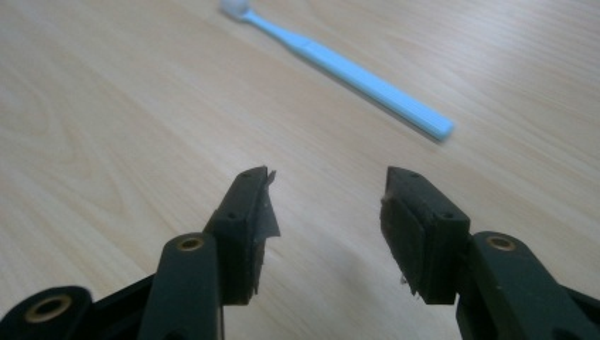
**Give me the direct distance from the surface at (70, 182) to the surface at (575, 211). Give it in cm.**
25.5 cm

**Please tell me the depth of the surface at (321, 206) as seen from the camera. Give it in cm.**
15.2 cm

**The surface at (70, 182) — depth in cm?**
15.8 cm

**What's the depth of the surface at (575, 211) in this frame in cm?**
15.0 cm

